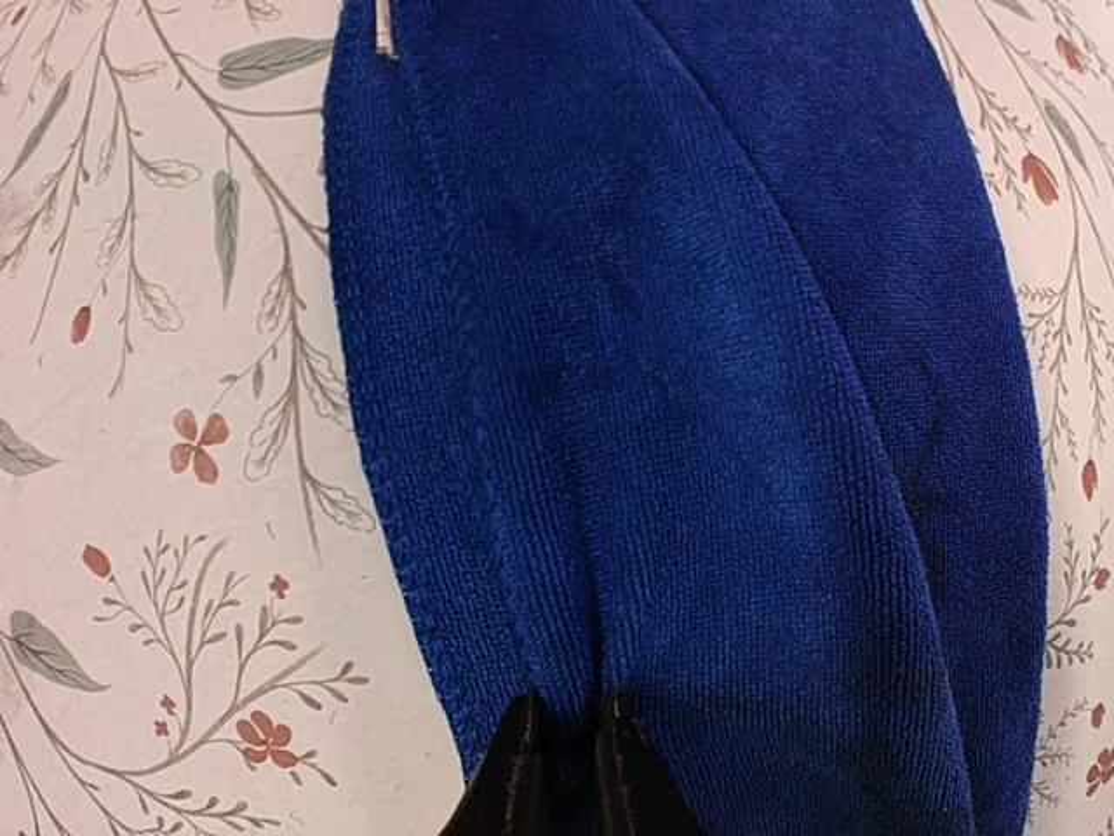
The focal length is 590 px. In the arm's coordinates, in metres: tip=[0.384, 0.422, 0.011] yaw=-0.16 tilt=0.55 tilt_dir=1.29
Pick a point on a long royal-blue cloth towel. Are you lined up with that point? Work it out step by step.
Long royal-blue cloth towel: pixel (690, 384)
Going straight down, the gripper lands at: (567, 711)
Offset right in the image ≈ 0.021 m
Offset up in the image ≈ 0.056 m
Image right, in the arm's axes = (cos(yaw), sin(yaw)) = (cos(-0.16), sin(-0.16)) = (0.987, -0.159)
Image up, in the arm's axes = (-sin(yaw), cos(yaw)) = (0.159, 0.987)
Move = offset right · image right + offset up · image up = 0.021 · (0.987, -0.159) + 0.056 · (0.159, 0.987) = (0.030, 0.052) m
Goal = tip + move = (0.384, 0.422) + (0.030, 0.052) = (0.414, 0.474) m
Distance to move = √(0.030² + 0.052²) = 0.060 m
Lined up (within 0.02 m)? 0.060 ≥ 0.02, so no
